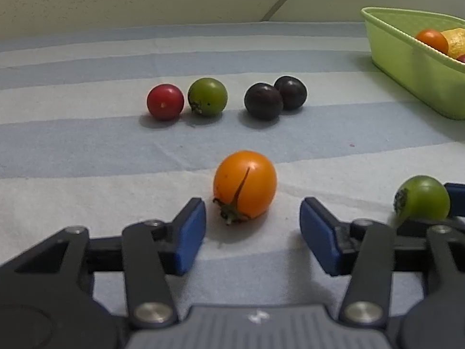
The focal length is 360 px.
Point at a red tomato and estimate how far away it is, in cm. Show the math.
Position in the image: (166, 100)
Opposite edges: (146, 102), (184, 102)
Apparent size = 184 - 146 = 38 px
True size ≈ 2.5 cm
Depth = focal length * true size / apparent size = 360 * 2.5 / 38 = 23.7 cm
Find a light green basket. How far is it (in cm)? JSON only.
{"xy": [458, 89], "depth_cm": 24.9}
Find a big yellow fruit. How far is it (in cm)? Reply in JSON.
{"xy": [463, 41], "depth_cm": 27.8}
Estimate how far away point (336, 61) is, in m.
0.359
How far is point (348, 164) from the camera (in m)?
0.213
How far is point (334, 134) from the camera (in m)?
0.241
